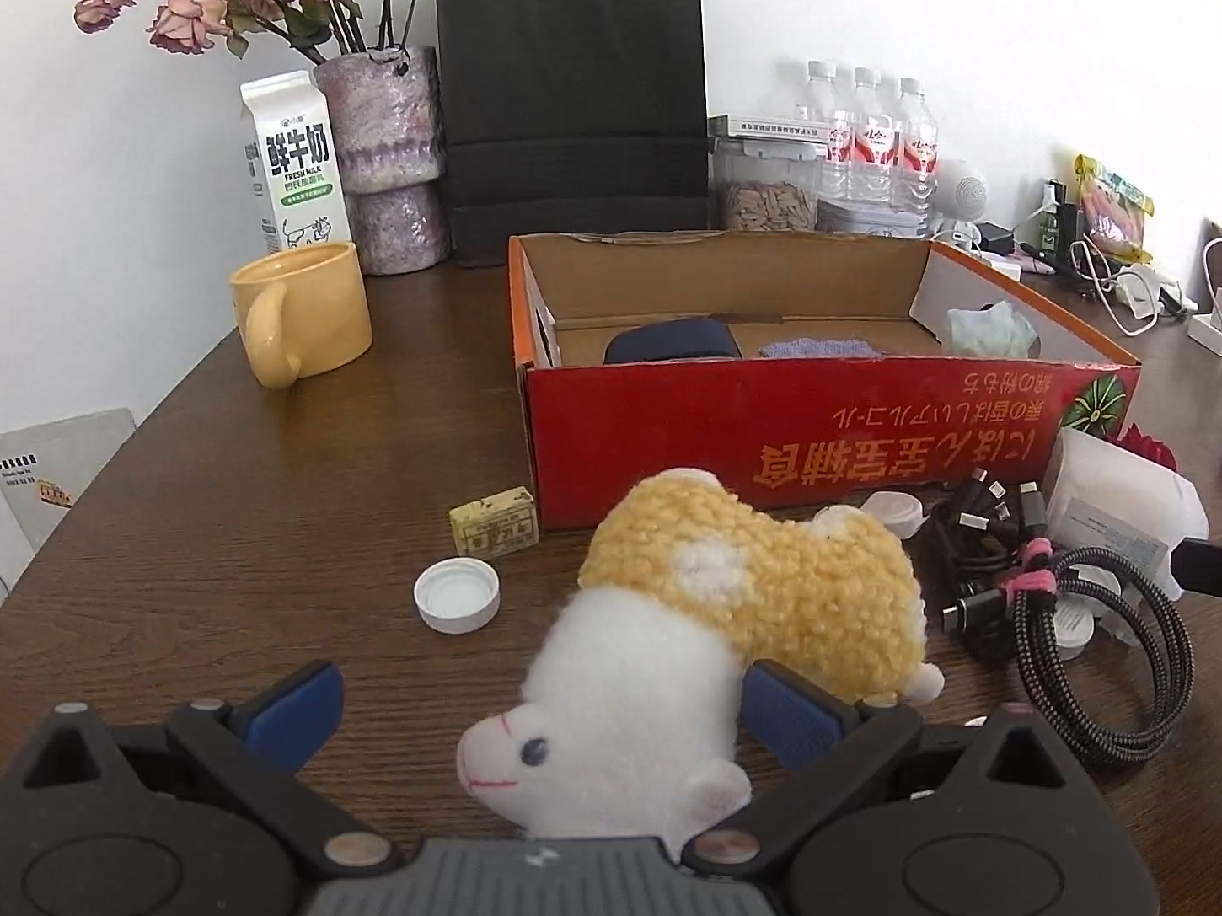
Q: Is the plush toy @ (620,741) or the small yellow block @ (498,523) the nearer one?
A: The plush toy
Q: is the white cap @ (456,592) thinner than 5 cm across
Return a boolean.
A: True
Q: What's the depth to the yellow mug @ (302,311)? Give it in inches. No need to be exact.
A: 15 in
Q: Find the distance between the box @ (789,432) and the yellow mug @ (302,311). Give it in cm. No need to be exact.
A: 31 cm
